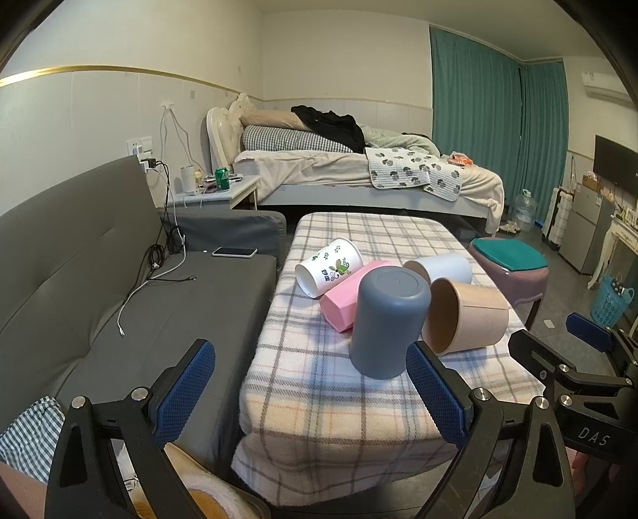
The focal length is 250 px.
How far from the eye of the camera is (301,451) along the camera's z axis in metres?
0.17

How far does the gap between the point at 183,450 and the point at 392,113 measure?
3.32 meters

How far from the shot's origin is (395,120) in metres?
2.60

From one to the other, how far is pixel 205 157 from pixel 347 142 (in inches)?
38.59

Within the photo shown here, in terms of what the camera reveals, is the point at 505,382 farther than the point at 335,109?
No

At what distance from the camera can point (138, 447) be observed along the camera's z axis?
37 millimetres

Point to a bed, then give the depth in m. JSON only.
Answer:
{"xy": [359, 176], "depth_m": 1.517}

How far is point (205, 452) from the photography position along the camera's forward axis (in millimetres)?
302

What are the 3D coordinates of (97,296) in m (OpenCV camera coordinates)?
(-0.659, 0.099, 0.507)

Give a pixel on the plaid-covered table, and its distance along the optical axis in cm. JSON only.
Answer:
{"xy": [359, 400], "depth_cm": 20.9}

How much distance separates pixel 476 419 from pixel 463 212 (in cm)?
182.8

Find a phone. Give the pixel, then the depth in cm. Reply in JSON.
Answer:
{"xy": [235, 252], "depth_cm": 88.8}

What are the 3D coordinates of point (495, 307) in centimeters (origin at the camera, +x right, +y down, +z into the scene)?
(19.9, 5.0, 22.1)

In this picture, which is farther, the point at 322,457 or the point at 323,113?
the point at 323,113

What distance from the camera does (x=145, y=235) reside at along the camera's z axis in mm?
745

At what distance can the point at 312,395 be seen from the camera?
215mm

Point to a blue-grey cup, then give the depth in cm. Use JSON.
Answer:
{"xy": [387, 320], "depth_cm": 19.6}

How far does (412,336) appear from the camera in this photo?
0.20 metres

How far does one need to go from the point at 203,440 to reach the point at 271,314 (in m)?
0.29

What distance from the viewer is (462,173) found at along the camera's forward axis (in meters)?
1.43

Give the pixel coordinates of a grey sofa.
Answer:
[78, 288]

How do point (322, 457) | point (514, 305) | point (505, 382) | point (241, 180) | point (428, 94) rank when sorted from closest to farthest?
1. point (322, 457)
2. point (505, 382)
3. point (514, 305)
4. point (241, 180)
5. point (428, 94)
